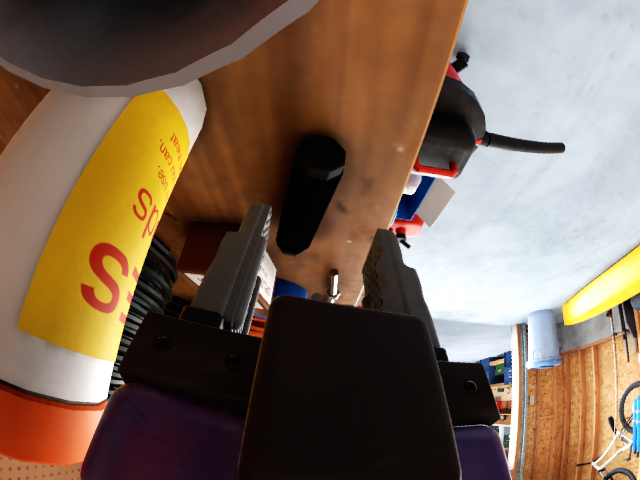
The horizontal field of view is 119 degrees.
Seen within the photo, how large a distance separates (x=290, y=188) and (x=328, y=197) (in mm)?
26

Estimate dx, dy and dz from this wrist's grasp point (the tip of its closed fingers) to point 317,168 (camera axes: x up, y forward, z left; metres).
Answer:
(0.040, 0.012, 0.001)

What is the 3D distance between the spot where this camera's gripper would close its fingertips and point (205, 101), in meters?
0.109

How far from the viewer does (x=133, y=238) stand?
0.114 m

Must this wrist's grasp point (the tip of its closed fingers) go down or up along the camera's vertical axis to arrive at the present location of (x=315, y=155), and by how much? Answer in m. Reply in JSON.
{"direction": "up", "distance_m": 0.048}

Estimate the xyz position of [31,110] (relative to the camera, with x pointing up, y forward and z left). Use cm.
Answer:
(10.9, 16.3, 24.4)

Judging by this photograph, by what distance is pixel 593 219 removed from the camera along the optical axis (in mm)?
1607

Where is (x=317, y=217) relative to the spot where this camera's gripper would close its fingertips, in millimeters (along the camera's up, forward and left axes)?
(16, 65, 2)

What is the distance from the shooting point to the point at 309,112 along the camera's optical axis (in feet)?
0.552

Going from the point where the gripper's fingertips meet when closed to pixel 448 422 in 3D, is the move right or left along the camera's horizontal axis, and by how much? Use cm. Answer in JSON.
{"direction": "right", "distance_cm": 2.0}

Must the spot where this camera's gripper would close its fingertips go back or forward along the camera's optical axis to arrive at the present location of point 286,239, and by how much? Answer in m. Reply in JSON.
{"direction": "forward", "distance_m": 0.092}

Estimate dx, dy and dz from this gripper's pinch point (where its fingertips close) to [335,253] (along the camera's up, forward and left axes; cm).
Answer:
(-1.5, 16.8, -1.7)

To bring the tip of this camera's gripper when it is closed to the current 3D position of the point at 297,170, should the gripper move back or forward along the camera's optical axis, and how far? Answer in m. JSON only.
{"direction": "forward", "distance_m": 0.023}

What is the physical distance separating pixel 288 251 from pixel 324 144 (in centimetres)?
11.6

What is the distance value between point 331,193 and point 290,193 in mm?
28

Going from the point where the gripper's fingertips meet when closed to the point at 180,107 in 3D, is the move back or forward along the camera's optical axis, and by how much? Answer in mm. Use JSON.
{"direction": "back", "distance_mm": 20}

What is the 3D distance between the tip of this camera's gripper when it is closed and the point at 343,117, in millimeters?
72

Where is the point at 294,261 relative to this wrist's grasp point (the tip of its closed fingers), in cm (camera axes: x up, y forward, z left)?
(-2.5, 19.9, 2.9)

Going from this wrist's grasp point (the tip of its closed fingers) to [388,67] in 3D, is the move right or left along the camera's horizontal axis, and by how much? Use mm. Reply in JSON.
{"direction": "right", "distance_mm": 34}

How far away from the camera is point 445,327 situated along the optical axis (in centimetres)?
442.2
